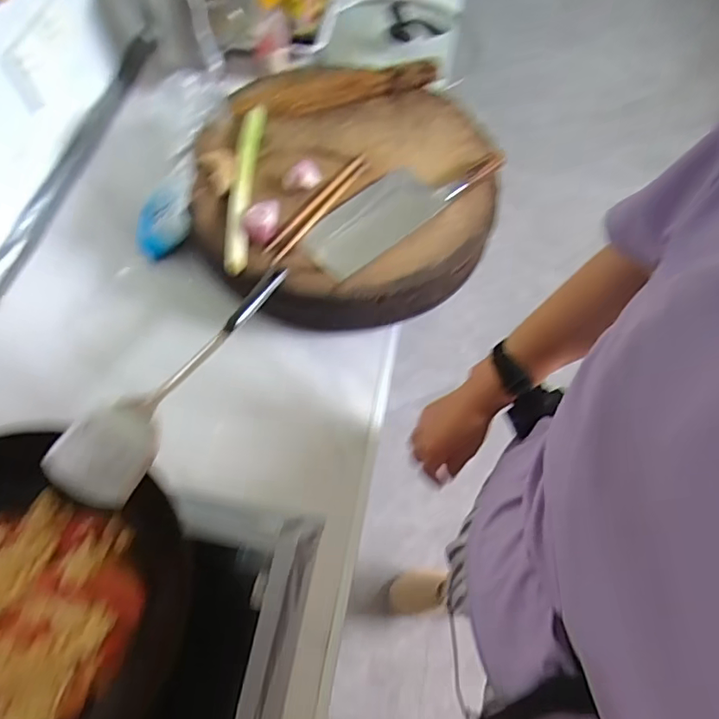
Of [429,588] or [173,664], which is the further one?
[429,588]

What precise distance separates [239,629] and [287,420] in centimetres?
25.4

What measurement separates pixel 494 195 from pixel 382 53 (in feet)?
1.601

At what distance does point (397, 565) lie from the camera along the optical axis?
1.423m

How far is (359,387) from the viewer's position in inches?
30.05

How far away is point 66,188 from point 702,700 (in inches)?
39.67

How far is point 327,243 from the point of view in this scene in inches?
30.28

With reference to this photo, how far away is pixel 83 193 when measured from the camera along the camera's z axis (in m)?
0.907

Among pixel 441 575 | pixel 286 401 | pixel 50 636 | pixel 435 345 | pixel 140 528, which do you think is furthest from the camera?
pixel 435 345

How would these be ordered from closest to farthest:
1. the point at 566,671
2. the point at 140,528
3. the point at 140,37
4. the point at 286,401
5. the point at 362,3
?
the point at 566,671 < the point at 140,528 < the point at 286,401 < the point at 140,37 < the point at 362,3

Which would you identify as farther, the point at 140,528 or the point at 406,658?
the point at 406,658

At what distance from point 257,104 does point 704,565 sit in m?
0.903

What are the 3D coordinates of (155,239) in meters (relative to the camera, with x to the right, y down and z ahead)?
(-0.310, -0.181, 0.827)

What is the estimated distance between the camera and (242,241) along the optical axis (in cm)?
73.8

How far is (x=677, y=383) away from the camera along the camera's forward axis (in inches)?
9.79

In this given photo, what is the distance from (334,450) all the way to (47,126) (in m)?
0.688

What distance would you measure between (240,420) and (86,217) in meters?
0.484

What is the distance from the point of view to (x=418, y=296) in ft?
2.491

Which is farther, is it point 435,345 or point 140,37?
point 435,345

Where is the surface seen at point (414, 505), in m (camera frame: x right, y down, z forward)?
(0.145, 0.384, 1.440)

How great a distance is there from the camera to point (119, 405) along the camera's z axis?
21.94 inches

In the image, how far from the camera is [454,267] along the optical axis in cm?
76.1

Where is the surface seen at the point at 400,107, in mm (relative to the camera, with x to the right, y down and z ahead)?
(69, -421, 912)
